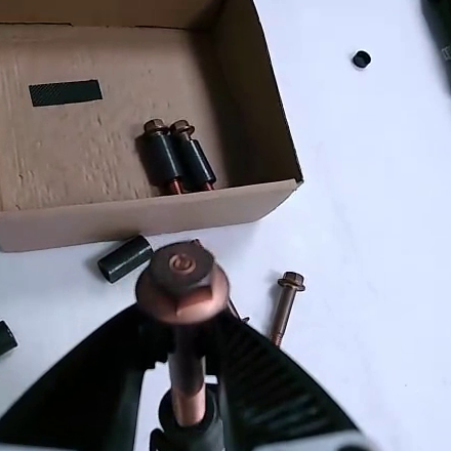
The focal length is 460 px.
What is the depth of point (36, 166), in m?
0.318
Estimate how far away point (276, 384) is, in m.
0.096
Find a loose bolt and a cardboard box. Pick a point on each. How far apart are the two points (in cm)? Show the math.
Loose bolt: at (285, 305), depth ≈ 32.4 cm
Cardboard box: at (133, 212), depth ≈ 27.0 cm
Difference across the image ≈ 11.6 cm
Depth difference = 32.4 − 27.0 = 5.4 cm
Straight-line distance = √(difference across the image² + depth difference²) = √(11.6² + 5.4²) = 12.8 cm
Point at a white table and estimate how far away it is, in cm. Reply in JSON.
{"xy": [409, 301], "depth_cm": 36.5}
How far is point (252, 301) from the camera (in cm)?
33.0
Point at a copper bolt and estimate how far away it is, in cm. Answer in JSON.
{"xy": [180, 275], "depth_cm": 11.1}
